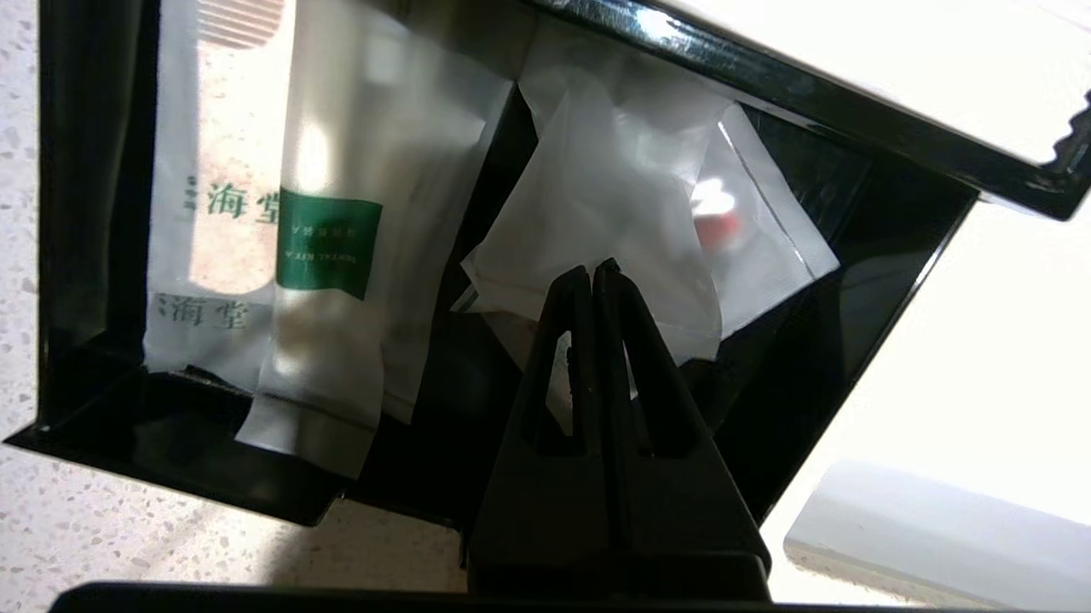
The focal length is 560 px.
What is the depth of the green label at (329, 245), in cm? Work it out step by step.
True span: about 2.5 cm
Endpoints: (278, 237), (374, 252)
Span in pixels = sqrt((374 - 278)^2 + (252 - 237)^2) = 97 px
Distance = focal length * true span / span in pixels = 560 * 2.5 / 97 = 14.4 cm
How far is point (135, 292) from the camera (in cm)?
16.7
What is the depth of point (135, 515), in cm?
21.4
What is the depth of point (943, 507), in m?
0.230
